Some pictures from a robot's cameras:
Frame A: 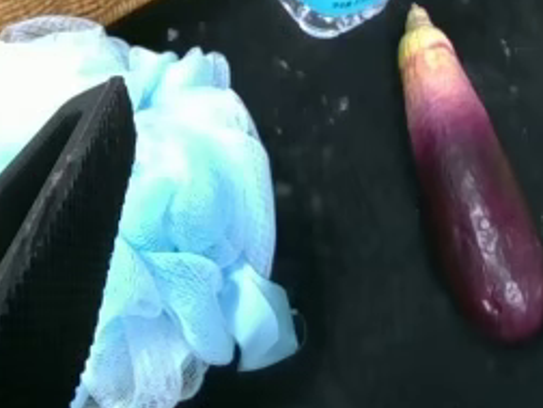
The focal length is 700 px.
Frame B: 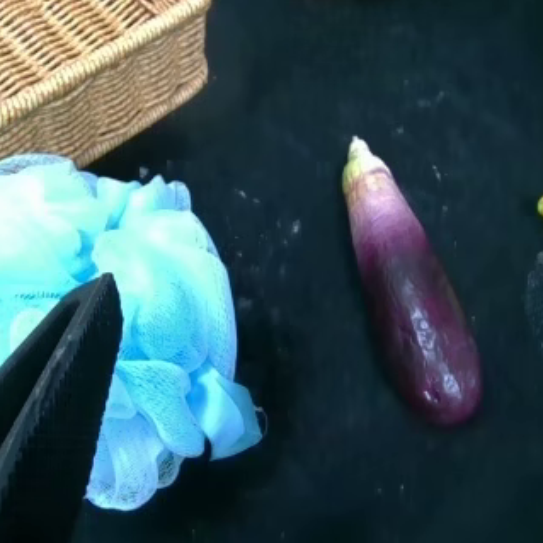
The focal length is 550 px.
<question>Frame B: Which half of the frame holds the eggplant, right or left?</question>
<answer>right</answer>
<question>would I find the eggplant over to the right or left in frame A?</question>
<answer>right</answer>
